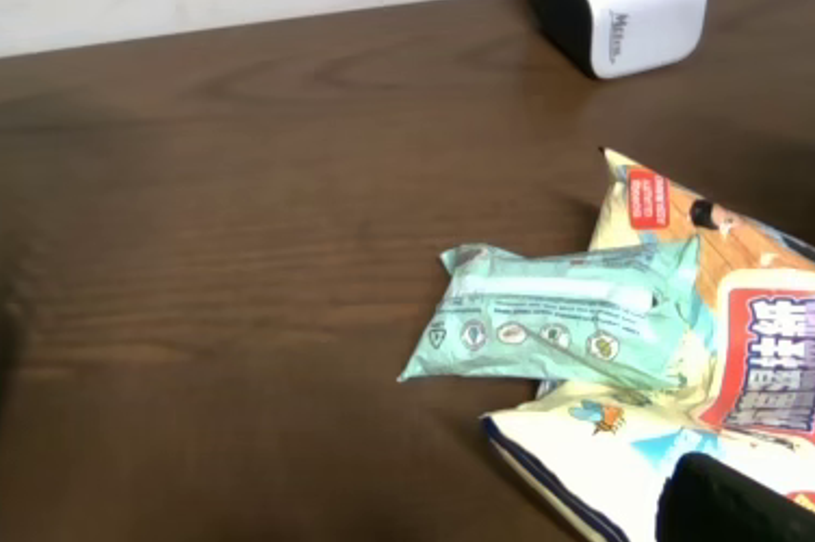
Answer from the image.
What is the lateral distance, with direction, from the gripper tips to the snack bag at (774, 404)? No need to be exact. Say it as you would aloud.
seventeen centimetres right

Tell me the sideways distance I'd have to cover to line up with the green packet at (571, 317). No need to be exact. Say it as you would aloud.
ten centimetres right

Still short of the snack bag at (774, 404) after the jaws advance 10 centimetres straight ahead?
yes

